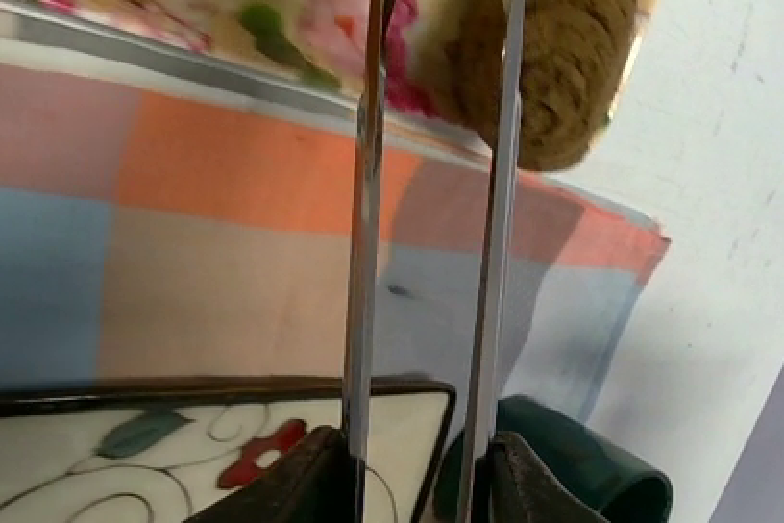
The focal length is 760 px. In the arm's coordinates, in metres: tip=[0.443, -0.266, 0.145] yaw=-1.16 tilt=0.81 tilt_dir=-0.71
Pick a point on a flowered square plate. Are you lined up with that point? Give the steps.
Flowered square plate: pixel (296, 35)
Where the gripper would land if lowered vertically: (151, 262)
Offset right in the picture ≈ 0.057 m
Offset up in the picture ≈ 0.057 m
Picture right, in the arm's axes = (cos(yaw), sin(yaw)) = (cos(-1.16), sin(-1.16)) = (0.399, -0.917)
Picture up, in the arm's axes = (-sin(yaw), cos(yaw)) = (0.917, 0.399)
Move = offset right * picture right + offset up * picture up = 0.057 * (0.399, -0.917) + 0.057 * (0.917, 0.399) = (0.075, -0.030) m
Target = tip + move = (0.443, -0.266) + (0.075, -0.030) = (0.518, -0.296) m
Length of the move = sqrt(0.075^2 + (-0.030)^2) = 0.081 m
Lined up (within 0.02 m)? 0.081 >= 0.02, so no
